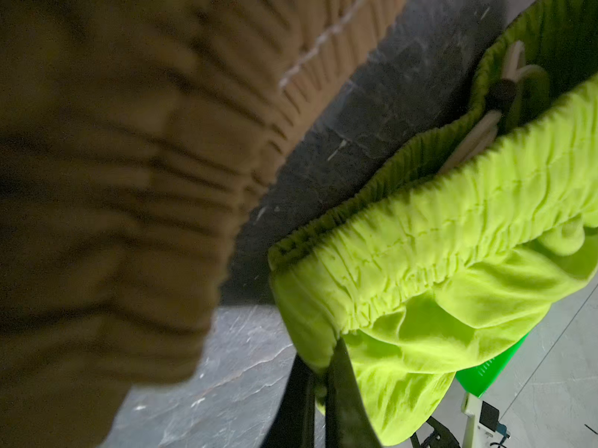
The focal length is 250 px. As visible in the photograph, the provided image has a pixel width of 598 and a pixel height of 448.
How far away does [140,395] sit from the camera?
8.4cm

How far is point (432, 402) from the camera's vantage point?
0.168 m

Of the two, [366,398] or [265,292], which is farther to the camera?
[366,398]

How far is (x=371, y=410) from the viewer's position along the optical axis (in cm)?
13.8

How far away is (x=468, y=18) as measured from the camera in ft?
0.277

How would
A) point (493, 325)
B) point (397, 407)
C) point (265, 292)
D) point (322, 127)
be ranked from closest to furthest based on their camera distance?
point (322, 127)
point (265, 292)
point (493, 325)
point (397, 407)

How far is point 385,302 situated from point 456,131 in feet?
0.229

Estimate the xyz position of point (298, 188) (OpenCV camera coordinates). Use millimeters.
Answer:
(0, -11, 79)

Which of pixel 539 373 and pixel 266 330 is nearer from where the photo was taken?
pixel 266 330

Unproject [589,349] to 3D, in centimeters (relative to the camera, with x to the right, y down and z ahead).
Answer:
(71.7, 29.1, 56.5)

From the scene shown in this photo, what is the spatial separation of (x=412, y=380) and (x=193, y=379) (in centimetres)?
12.2

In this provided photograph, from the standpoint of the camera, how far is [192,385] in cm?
9.6

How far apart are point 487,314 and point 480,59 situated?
11.5 cm

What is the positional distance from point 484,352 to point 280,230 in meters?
0.143

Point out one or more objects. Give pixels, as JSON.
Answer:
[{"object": "gathered waistband", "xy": [468, 217]}]

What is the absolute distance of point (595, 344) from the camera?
561 mm

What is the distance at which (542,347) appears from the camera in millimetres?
617

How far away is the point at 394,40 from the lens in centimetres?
7.2
